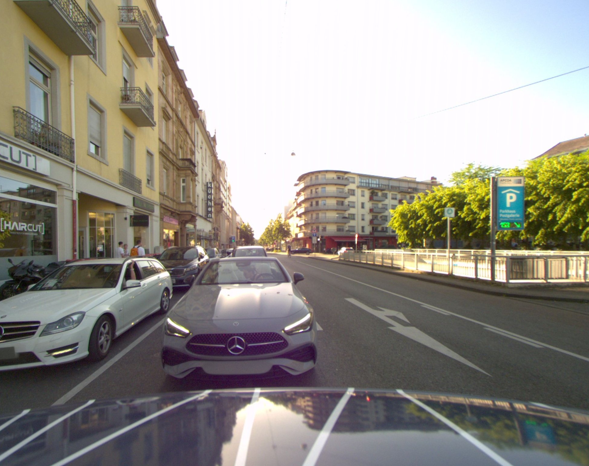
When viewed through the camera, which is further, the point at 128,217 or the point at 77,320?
the point at 128,217

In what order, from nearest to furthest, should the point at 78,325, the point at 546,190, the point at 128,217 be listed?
the point at 78,325
the point at 128,217
the point at 546,190

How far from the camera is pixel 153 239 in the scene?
16.9 m

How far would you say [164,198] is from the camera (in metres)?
19.1

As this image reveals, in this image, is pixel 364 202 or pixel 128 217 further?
pixel 364 202

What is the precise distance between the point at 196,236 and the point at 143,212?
46.4 feet

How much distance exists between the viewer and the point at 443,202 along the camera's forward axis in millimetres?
30571

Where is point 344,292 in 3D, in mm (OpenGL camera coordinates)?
(1677, -2126, -9978)

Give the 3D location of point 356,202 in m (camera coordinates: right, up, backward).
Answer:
(13.66, 6.83, -66.96)

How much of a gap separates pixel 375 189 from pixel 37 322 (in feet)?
235

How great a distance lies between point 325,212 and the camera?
63061 millimetres

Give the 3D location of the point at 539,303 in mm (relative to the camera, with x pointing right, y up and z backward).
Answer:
(6906, -2056, -8885)

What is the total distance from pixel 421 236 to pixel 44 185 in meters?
33.4

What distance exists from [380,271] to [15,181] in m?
17.5

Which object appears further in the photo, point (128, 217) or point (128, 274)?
point (128, 217)

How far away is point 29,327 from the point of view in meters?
2.93

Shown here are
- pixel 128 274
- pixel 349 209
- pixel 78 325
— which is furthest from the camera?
pixel 349 209

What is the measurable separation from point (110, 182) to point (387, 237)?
6760cm

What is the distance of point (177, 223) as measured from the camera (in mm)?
22173

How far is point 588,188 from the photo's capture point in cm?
1968

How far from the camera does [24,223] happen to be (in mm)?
9745

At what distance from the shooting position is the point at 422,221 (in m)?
32.2

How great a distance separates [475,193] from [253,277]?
99.8 ft
